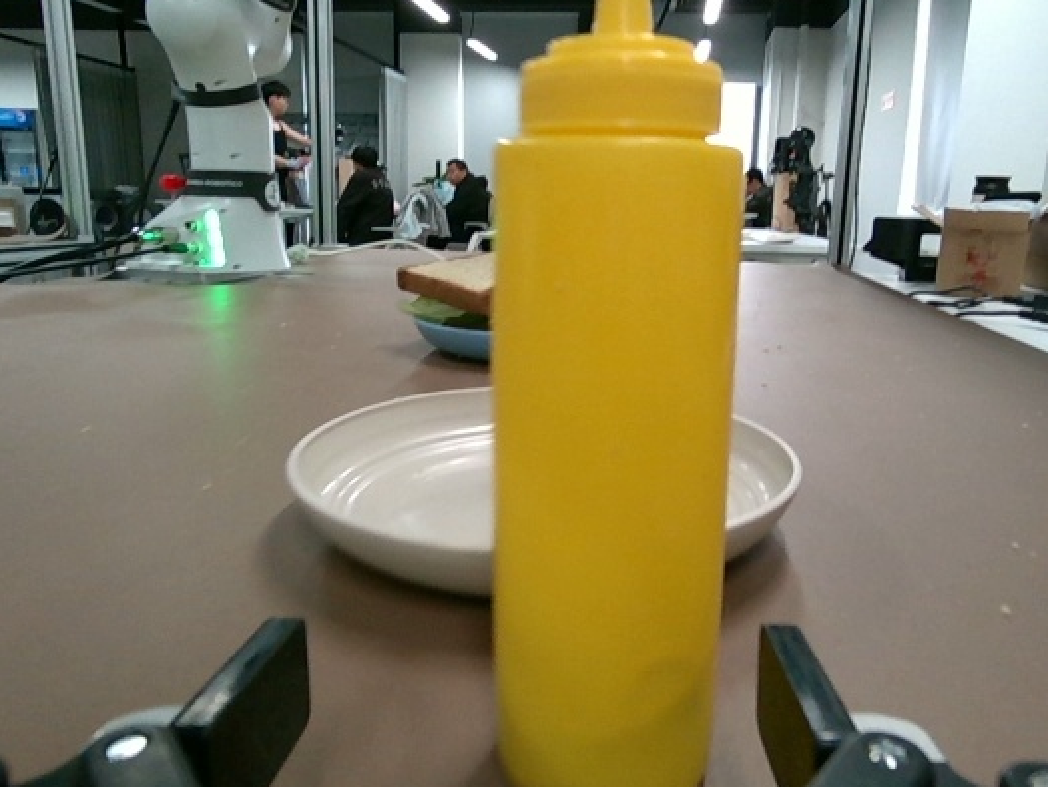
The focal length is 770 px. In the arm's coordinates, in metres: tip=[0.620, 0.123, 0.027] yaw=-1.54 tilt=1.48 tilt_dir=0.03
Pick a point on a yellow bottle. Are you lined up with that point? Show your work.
Yellow bottle: at (618, 256)
Spot straight below the gripper: (539, 768)
Gap right in the image ≈ 0.013 m
Gap up in the image ≈ -0.019 m, after correcting for the viewing angle (in raw pixels, the point is above the landing spot)
Image right, in the arm's axes = (cos(yaw), sin(yaw)) = (cos(-1.54), sin(-1.54)) = (0.031, -1.000)
Image up, in the arm's axes = (-sin(yaw), cos(yaw)) = (1.000, 0.031)
Move = gap right × image right + gap up × image up = 0.013 × (0.031, -1.000) + (-0.019) × (1.000, 0.031) = (-0.019, -0.014) m
New position = tip + move = (0.620, 0.123) + (-0.019, -0.014) = (0.601, 0.109) m
Distance to move = √((-0.019)² + (-0.014)²) = 0.024 m
Lined up (within 0.02 m)? 0.024 ≥ 0.02, so no
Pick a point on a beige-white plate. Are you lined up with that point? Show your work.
Beige-white plate: at (393, 479)
Spot straight below the gripper: (539, 768)
Gap right in the image ≈ -0.068 m
Gap up in the image ≈ 0.154 m
Image right, in the arm's axes = (cos(yaw), sin(yaw)) = (cos(-1.54), sin(-1.54)) = (0.031, -1.000)
Image up, in the arm's axes = (-sin(yaw), cos(yaw)) = (1.000, 0.031)
Move = gap right × image right + gap up × image up = -0.068 × (0.031, -1.000) + 0.154 × (1.000, 0.031) = (0.152, 0.073) m
New position = tip + move = (0.620, 0.123) + (0.152, 0.073) = (0.772, 0.196) m
Distance to move = √(0.152² + 0.073²) = 0.169 m
Lined up (within 0.02 m)? 0.169 ≥ 0.02, so no
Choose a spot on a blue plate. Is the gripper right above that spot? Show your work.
Blue plate: at (469, 343)
Spot straight below the gripper: (539, 768)
Gap right in the image ≈ -0.075 m
Gap up in the image ≈ 0.424 m
Image right, in the arm's axes = (cos(yaw), sin(yaw)) = (cos(-1.54), sin(-1.54)) = (0.031, -1.000)
Image up, in the arm's axes = (-sin(yaw), cos(yaw)) = (1.000, 0.031)
Move = gap right × image right + gap up × image up = -0.075 × (0.031, -1.000) + 0.424 × (1.000, 0.031) = (0.422, 0.088) m
New position = tip + move = (0.620, 0.123) + (0.422, 0.088) = (1.042, 0.211) m
Distance to move = √(0.422² + 0.088²) = 0.431 m
Lined up (within 0.02 m)? 0.431 ≥ 0.02, so no
